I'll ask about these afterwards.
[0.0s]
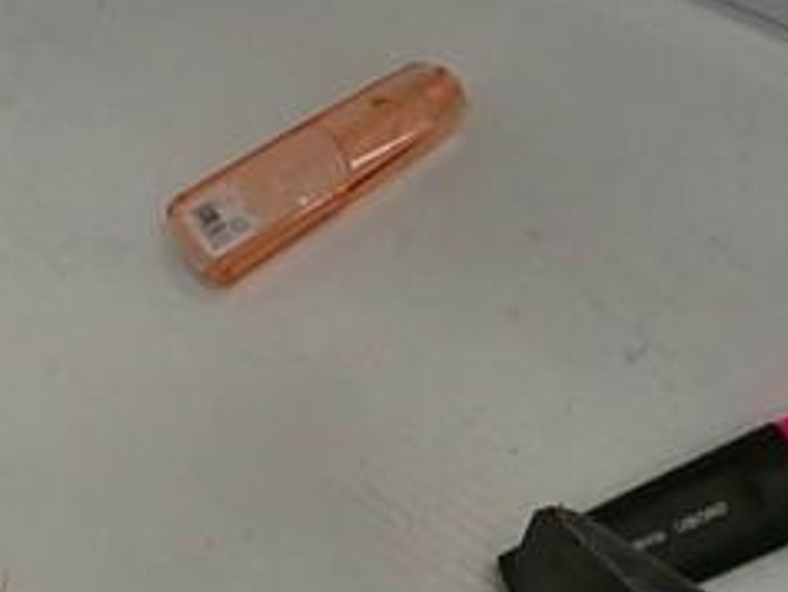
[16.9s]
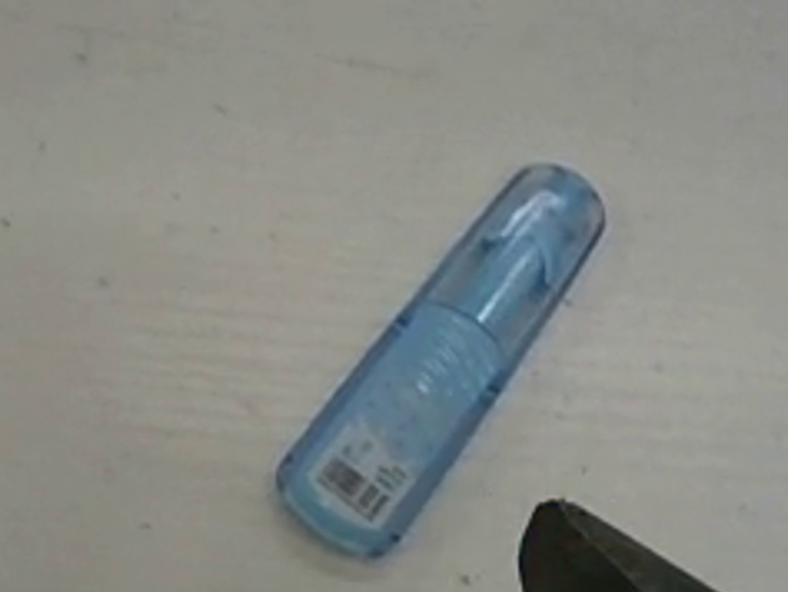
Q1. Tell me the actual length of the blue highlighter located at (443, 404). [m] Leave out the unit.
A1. 0.085

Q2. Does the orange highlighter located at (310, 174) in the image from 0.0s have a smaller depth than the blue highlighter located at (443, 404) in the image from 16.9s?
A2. No.

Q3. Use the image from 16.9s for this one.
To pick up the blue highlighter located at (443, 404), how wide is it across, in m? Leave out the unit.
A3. 0.024

